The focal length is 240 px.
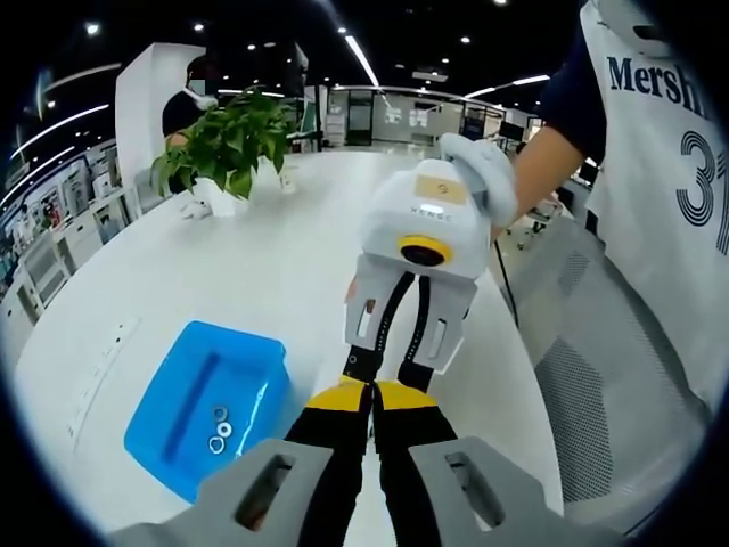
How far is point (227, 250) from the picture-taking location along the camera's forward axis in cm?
43.0

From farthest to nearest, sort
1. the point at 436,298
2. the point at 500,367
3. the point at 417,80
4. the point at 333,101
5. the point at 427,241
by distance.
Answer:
the point at 333,101
the point at 417,80
the point at 500,367
the point at 436,298
the point at 427,241

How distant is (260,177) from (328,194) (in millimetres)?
482

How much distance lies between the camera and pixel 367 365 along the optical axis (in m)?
0.156

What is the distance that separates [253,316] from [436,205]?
0.277m

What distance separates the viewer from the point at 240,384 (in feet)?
0.689

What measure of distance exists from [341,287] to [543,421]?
324 millimetres

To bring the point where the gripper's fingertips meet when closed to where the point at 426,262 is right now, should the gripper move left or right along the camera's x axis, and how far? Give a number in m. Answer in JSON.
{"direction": "right", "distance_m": 0.028}

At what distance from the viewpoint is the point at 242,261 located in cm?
39.6

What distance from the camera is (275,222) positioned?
0.532 metres

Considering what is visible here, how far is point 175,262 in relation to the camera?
0.387 m

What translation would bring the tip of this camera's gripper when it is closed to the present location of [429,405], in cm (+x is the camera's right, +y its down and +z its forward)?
(2.1, -0.6, -3.0)

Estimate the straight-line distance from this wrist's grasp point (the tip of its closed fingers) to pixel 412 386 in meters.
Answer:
0.045

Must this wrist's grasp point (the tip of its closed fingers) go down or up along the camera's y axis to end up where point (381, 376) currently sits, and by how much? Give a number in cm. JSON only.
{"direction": "down", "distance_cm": 4.6}

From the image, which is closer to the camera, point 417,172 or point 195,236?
point 417,172

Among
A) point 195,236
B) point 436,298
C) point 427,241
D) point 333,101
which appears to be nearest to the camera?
point 427,241

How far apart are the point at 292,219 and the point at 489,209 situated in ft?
1.666

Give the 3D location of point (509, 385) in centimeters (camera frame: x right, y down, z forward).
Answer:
(15.9, 12.4, 22.0)

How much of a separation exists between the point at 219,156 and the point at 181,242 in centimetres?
22.5

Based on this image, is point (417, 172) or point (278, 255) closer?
point (417, 172)

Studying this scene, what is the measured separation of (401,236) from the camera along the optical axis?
0.395ft

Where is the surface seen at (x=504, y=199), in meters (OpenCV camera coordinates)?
(0.073, -0.042, 0.113)

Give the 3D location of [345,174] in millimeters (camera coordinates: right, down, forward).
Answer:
(-100, -423, 943)

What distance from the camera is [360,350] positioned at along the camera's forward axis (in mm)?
158

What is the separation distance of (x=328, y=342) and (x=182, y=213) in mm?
708

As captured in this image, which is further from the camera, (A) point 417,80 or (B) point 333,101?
(B) point 333,101

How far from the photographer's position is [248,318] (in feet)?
0.952
